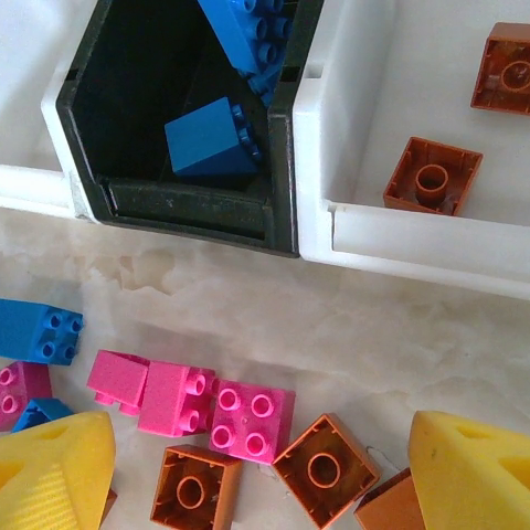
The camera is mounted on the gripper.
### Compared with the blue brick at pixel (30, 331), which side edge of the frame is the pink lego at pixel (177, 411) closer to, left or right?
right

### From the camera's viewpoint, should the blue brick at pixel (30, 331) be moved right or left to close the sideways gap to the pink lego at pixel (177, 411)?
right

